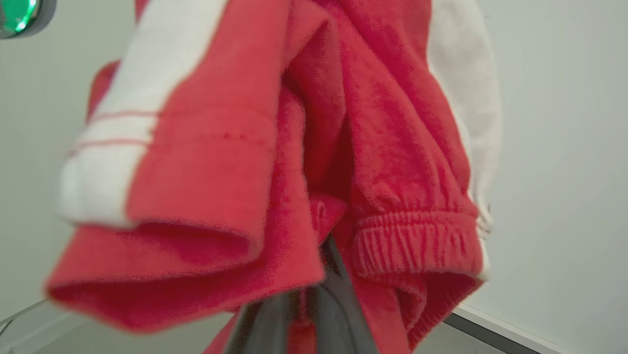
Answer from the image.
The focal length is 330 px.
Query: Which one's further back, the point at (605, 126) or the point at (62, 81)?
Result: point at (62, 81)
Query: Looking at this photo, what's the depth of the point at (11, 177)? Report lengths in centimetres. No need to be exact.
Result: 58
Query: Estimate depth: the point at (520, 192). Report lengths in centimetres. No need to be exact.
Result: 54
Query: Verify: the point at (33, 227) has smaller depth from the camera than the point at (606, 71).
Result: no
